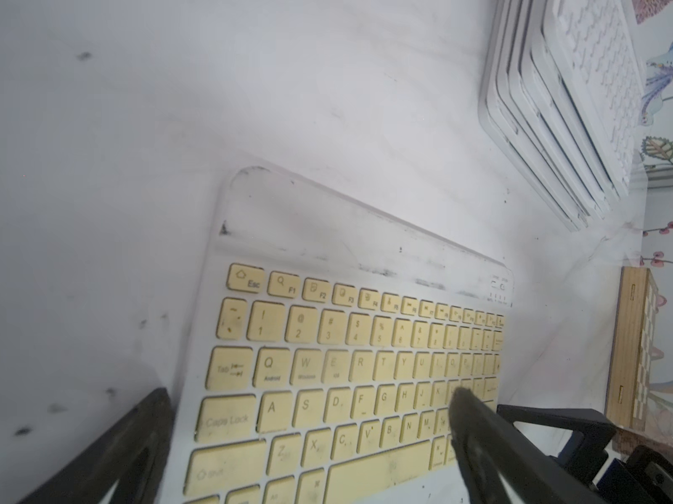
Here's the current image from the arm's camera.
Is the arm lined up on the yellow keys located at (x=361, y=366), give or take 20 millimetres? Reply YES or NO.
NO

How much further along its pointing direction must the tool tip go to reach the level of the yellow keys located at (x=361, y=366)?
4 centimetres

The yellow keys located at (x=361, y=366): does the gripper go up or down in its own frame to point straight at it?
down

